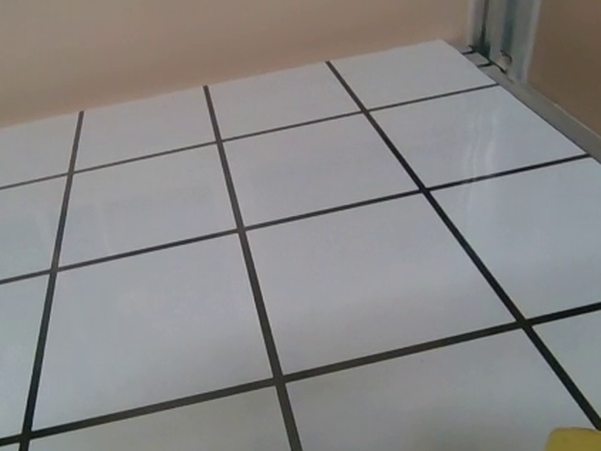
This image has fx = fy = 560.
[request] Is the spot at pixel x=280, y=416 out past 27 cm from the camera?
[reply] No
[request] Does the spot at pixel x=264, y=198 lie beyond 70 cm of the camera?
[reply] No
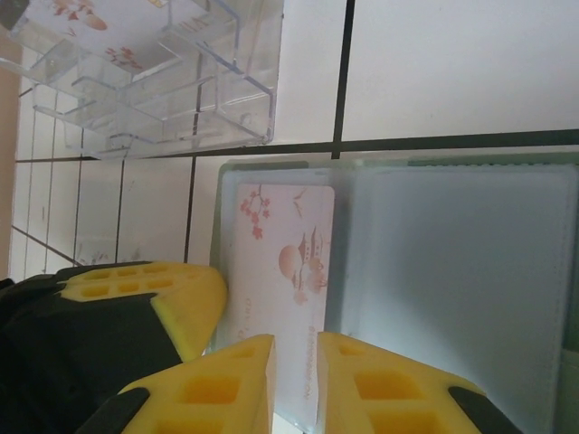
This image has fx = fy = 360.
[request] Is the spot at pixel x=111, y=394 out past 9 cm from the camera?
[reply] Yes
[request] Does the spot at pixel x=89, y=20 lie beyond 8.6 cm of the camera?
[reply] Yes
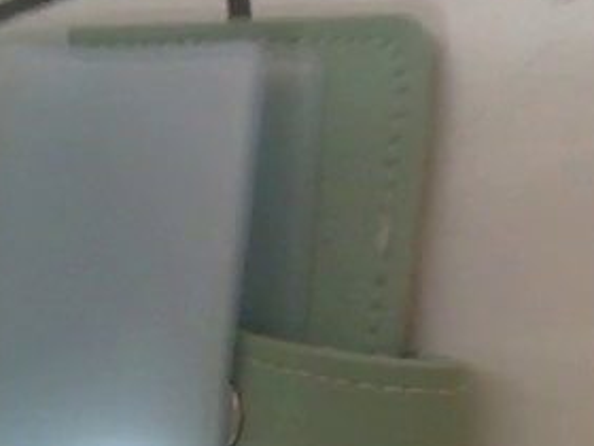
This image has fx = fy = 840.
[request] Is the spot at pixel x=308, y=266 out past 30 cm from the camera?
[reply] No
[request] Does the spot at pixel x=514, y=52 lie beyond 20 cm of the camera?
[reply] No
